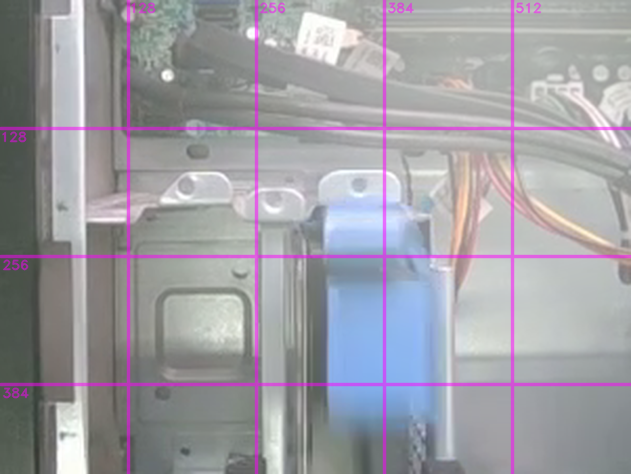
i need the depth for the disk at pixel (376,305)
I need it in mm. 169mm
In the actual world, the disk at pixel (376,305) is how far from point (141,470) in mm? 198mm
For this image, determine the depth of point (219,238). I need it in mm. 327mm
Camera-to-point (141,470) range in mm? 332mm
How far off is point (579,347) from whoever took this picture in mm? 340mm
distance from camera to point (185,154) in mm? 318mm
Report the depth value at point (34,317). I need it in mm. 158mm
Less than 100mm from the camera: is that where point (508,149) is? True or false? False
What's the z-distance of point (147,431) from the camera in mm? 331mm
